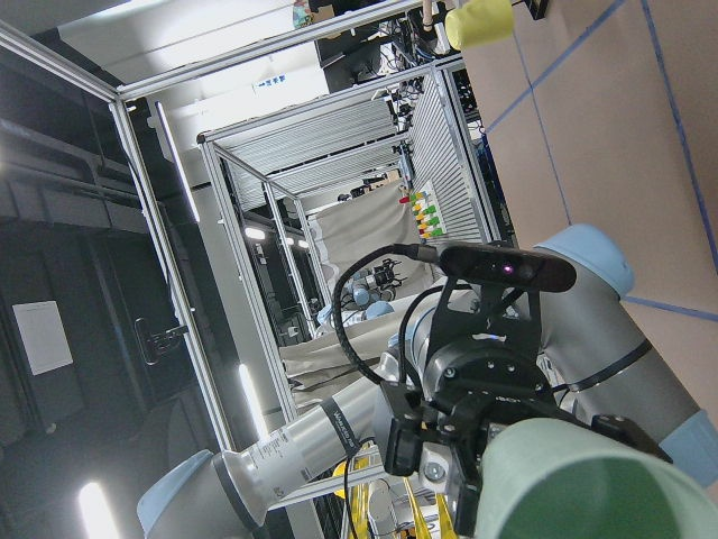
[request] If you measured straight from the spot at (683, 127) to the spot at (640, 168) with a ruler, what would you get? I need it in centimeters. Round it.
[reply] ~12 cm
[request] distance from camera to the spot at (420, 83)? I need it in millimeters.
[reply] ~2355 mm
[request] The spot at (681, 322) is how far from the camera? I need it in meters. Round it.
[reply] ~0.71 m
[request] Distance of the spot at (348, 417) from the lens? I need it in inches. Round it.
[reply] ~28 in
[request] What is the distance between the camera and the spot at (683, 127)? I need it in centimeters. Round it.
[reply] ~58 cm
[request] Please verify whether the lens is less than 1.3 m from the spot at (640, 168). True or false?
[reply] true
